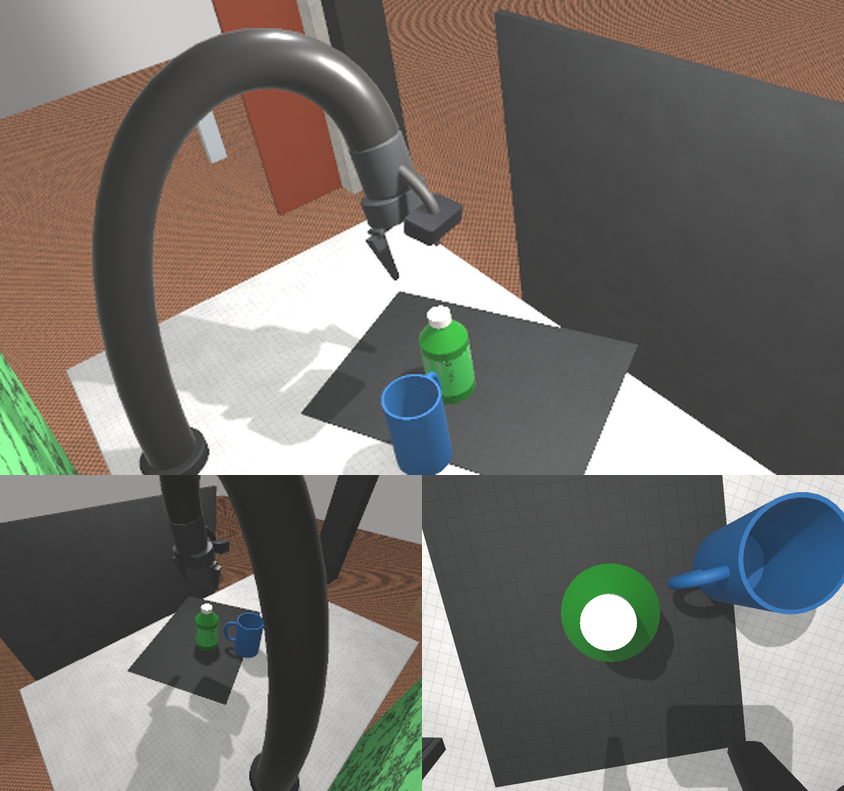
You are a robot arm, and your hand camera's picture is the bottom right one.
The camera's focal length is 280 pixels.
- How far left or right of the fingertips is the mug?
- 14.5 cm to the right
- The bottle: how do the jaws need to move on all three axes to get there?
- 0.1 cm to the right / 0.9 cm up / 8.1 cm forward
- Along the line the hand is pointing, how far ahead of the fingertips does the mug lie?
- around 20.6 cm
- In the wrist camera's image, what's the vertical gap between the mug and the gripper's pointing direction?
- 1.9 cm up
